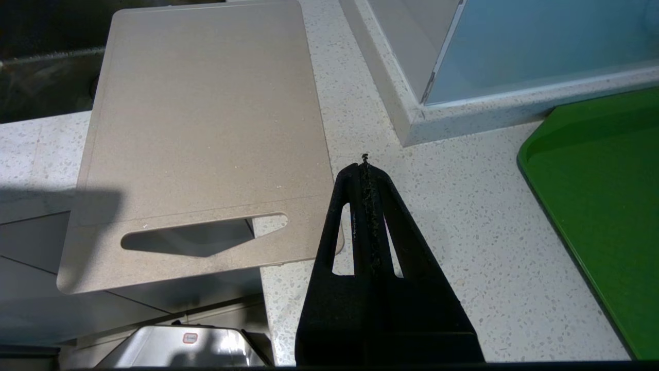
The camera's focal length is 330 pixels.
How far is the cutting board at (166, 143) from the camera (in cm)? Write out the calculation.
Physical size ≈ 25.0 cm
Edge pixels: (83, 153), (322, 125)
Size in pixels = sqrt((322 - 83)^2 + (153 - 125)^2) = 241 px
Distance from the camera = focal length * physical size / size in pixels = 330 * 25.0 / 241 = 34.2 cm
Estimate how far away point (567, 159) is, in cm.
35.0
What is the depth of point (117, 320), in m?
0.838
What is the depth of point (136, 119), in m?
0.362
